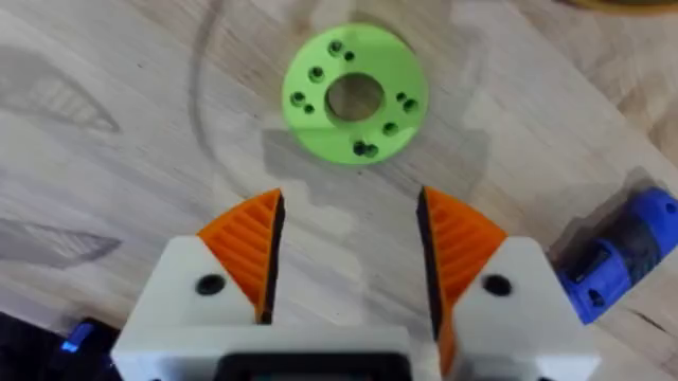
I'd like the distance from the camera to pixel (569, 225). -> 30.9 centimetres
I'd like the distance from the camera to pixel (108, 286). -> 33.6 centimetres
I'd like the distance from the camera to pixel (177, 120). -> 26.2 centimetres
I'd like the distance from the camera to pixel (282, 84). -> 25.0 centimetres
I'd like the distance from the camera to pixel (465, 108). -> 26.0 centimetres
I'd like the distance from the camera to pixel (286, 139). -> 26.9 centimetres
